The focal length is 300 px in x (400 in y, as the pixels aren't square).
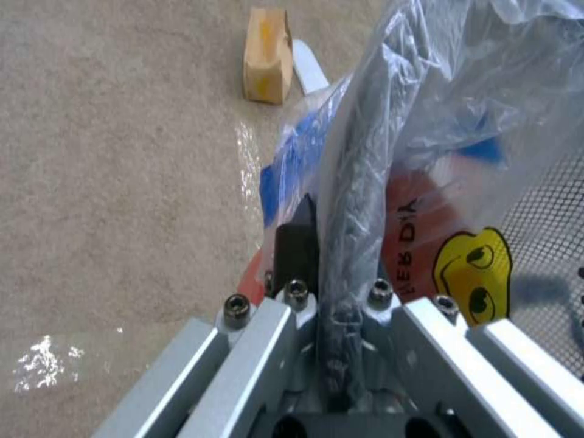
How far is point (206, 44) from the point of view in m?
0.600

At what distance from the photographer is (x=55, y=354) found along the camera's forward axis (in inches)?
12.88

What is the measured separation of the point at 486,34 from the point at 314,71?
625mm

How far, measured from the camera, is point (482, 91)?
13.8 cm

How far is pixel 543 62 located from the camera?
0.432 feet

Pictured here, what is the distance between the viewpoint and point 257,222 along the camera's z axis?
20.00 inches

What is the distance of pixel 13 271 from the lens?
0.336 meters

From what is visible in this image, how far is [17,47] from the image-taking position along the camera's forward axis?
0.427 meters

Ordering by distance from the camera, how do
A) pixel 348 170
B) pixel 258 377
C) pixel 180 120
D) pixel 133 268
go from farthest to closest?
1. pixel 180 120
2. pixel 133 268
3. pixel 348 170
4. pixel 258 377

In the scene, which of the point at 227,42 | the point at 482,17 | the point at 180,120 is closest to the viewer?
the point at 482,17

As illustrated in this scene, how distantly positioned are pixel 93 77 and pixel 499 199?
549 mm

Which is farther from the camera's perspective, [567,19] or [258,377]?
[567,19]

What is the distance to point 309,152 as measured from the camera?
14.6 centimetres

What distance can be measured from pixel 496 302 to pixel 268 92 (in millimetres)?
482

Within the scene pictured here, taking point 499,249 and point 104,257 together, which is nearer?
point 499,249

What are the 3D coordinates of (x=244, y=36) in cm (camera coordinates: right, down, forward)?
(-10.8, -30.3, 65.9)

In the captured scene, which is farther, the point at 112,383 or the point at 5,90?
the point at 5,90

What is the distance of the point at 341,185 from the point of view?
95 mm

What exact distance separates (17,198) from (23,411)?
18.9cm

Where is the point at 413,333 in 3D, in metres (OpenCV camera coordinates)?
(0.032, 0.023, 0.079)

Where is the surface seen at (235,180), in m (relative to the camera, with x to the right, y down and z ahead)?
(-0.099, -0.048, 0.516)

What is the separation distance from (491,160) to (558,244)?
57 millimetres

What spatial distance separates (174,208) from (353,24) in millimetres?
734
